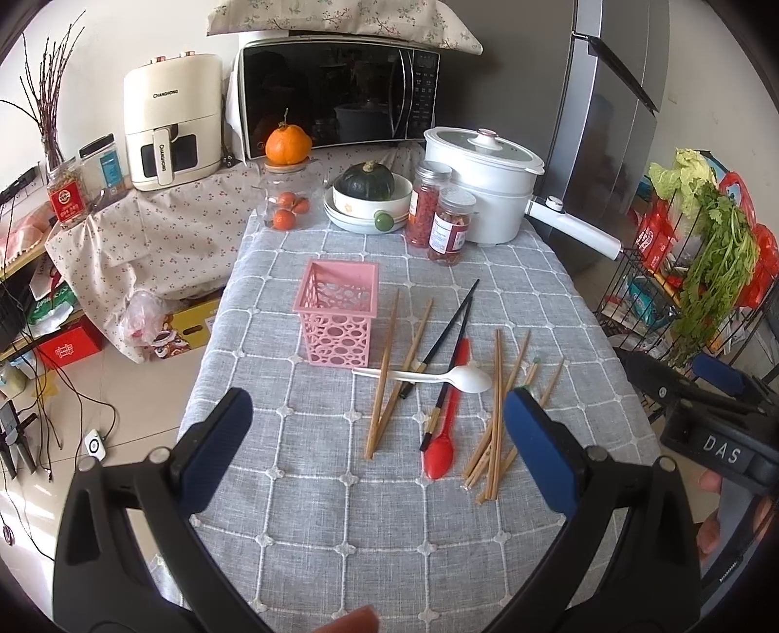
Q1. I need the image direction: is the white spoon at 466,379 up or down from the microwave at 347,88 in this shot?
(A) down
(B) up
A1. (A)

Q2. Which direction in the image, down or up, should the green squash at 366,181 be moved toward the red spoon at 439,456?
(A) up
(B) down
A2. (B)

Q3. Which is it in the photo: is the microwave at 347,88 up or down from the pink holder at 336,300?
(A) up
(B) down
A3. (A)

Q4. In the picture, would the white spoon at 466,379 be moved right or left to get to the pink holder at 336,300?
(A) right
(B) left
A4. (B)

